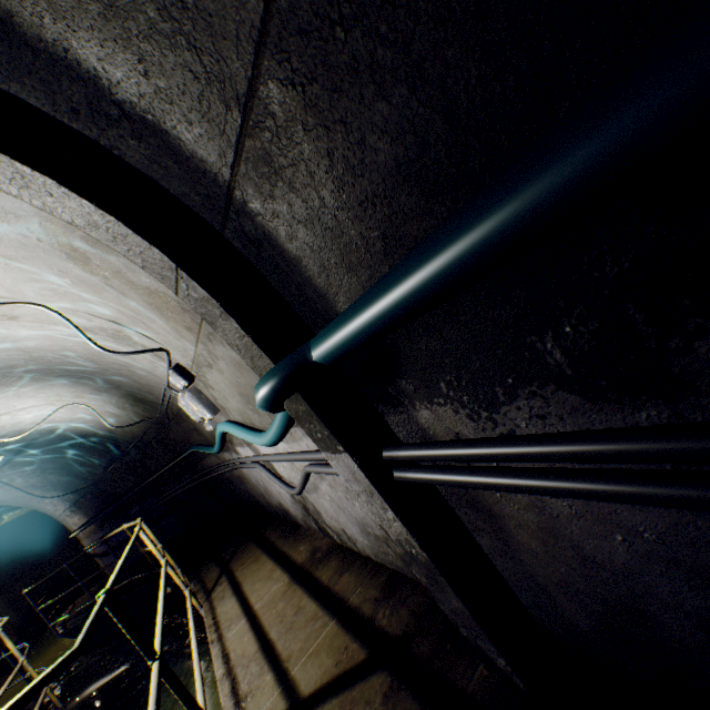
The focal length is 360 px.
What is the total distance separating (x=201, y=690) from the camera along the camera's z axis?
93.9 inches

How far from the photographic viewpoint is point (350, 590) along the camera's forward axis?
279 centimetres

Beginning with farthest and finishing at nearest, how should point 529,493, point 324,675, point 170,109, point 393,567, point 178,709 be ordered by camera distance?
point 178,709 → point 393,567 → point 324,675 → point 170,109 → point 529,493

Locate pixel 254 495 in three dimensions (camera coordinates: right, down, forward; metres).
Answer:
(-1.66, 2.33, 5.88)

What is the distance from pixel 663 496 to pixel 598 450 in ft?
0.38

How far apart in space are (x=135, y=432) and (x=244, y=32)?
26.2 feet

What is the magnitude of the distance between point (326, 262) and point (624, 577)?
1281 mm

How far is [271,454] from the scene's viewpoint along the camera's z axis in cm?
321

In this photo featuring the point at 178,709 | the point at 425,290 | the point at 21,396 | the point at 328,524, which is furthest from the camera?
the point at 21,396

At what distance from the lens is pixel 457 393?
1080 mm

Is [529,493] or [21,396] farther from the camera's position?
[21,396]

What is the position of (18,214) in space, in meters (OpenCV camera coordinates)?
(-1.74, -0.73, 1.83)

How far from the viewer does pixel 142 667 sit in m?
6.28

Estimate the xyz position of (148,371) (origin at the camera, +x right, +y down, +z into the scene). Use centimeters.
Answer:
(-260, 20, 446)

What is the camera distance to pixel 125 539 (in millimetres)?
8711

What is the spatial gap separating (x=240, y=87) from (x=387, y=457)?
49.5 inches

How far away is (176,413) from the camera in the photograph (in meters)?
5.93

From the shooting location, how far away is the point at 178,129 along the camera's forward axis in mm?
1070

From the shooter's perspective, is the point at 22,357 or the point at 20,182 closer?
the point at 20,182

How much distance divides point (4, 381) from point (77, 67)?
17.8ft

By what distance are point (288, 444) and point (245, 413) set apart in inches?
24.8

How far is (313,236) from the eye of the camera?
3.54 ft

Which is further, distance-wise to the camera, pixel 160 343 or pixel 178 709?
pixel 178 709
